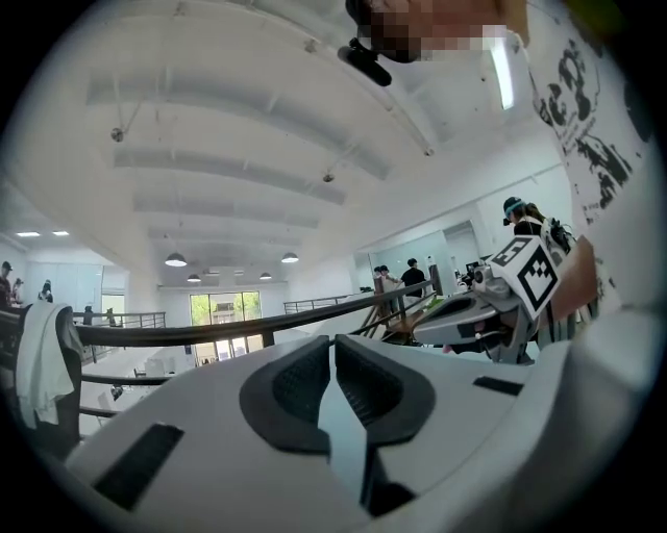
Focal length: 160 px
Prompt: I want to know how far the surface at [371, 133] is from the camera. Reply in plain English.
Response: From the lens, the surface at [371, 133] is about 104.4 inches away.

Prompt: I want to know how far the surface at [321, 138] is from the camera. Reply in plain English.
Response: From the lens, the surface at [321, 138] is about 102.2 inches away.

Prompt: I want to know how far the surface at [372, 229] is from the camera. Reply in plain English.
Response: From the lens, the surface at [372, 229] is about 178.5 inches away.

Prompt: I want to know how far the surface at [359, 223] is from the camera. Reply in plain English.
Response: From the lens, the surface at [359, 223] is about 191.7 inches away.

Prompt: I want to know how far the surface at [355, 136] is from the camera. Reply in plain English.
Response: From the lens, the surface at [355, 136] is about 106.1 inches away.

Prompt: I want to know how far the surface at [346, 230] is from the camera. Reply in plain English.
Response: From the lens, the surface at [346, 230] is about 206.3 inches away.

